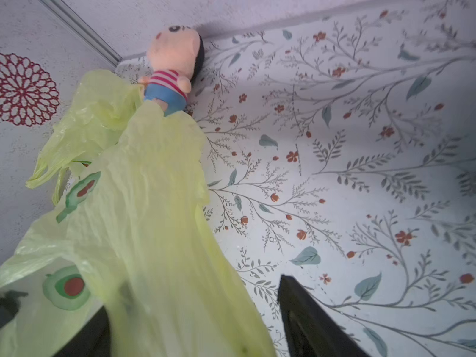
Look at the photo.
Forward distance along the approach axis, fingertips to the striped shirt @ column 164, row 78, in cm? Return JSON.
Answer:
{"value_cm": 35.0}
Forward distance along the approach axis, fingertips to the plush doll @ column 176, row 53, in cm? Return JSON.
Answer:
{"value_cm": 36.4}
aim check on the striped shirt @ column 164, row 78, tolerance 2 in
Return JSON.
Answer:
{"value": false}
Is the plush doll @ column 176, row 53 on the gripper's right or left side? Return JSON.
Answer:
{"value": "left"}
